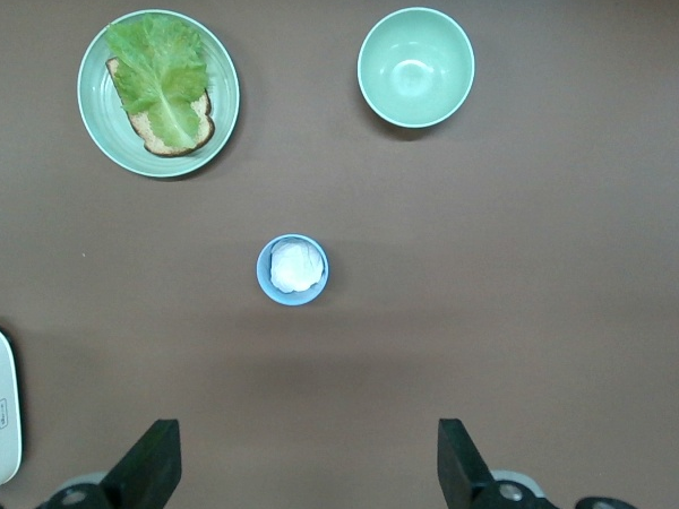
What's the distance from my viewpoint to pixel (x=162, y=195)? 576 millimetres.
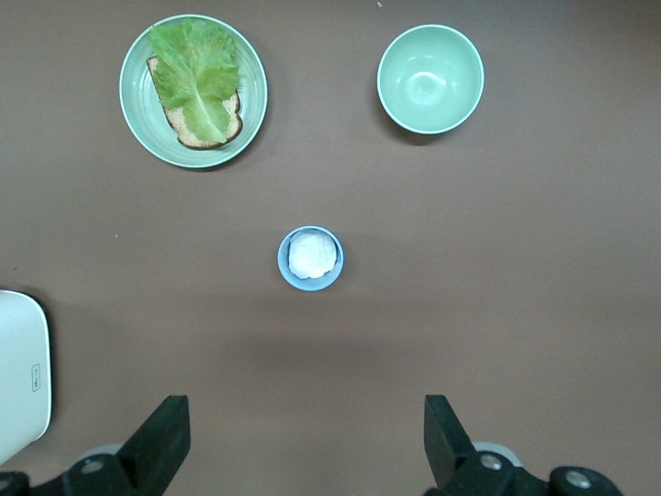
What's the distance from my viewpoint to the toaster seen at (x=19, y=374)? 533 millimetres.
